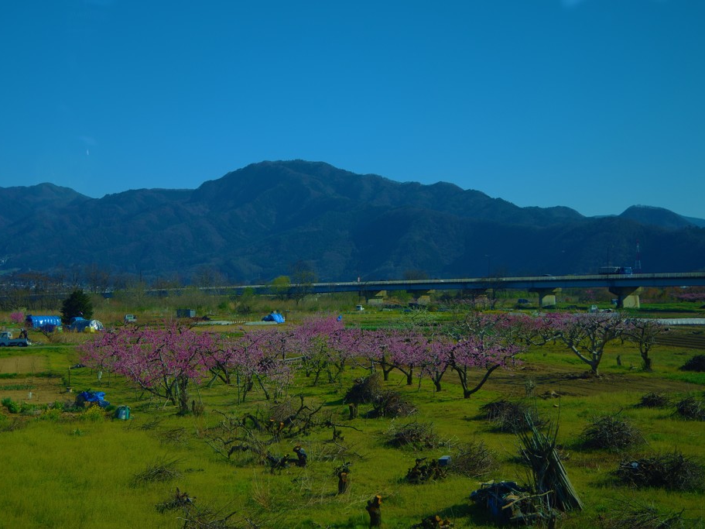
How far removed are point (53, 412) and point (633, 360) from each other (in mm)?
32528

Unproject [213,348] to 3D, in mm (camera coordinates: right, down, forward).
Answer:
(-6369, 3849, 28523)

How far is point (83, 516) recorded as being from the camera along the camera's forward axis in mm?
11989

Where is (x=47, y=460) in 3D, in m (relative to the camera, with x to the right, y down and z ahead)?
(-8.05, 5.17, 16.28)

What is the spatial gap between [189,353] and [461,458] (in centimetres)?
1336

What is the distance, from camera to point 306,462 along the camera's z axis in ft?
51.7

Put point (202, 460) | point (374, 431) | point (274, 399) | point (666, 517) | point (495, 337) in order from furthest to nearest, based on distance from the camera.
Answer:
1. point (495, 337)
2. point (274, 399)
3. point (374, 431)
4. point (202, 460)
5. point (666, 517)

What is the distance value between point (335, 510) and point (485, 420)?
388 inches

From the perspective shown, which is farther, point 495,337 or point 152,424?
point 495,337

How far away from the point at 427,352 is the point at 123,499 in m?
17.7

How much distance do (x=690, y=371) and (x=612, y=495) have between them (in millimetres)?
23090

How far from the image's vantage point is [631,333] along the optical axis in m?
36.9

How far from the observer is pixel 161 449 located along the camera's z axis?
17.8 metres

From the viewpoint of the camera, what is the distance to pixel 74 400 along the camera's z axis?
27.5 m

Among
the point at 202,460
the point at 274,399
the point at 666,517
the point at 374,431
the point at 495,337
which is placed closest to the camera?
the point at 666,517

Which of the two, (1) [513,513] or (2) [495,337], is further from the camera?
(2) [495,337]

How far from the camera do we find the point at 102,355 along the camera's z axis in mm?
29092

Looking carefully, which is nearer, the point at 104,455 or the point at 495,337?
the point at 104,455

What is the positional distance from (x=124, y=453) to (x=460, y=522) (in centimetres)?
995

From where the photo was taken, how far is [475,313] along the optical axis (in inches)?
1372

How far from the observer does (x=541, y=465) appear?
453 inches

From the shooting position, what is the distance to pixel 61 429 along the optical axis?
66.9 feet

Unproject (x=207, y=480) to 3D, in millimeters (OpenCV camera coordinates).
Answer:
(-3419, 5077, 14576)
